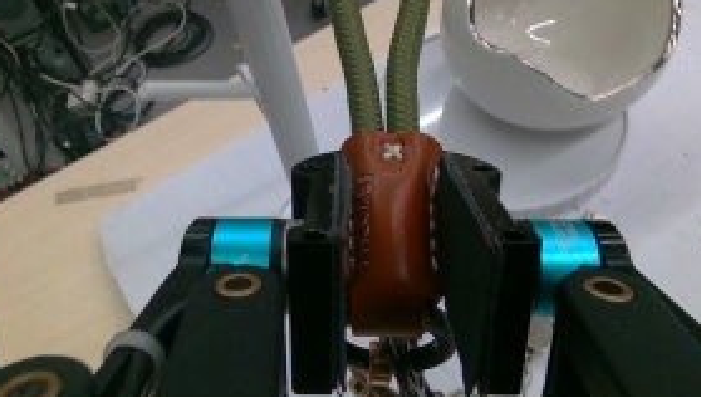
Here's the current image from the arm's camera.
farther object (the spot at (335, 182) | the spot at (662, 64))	the spot at (662, 64)
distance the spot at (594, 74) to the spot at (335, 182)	0.325 m
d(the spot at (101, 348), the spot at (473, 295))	0.321 m
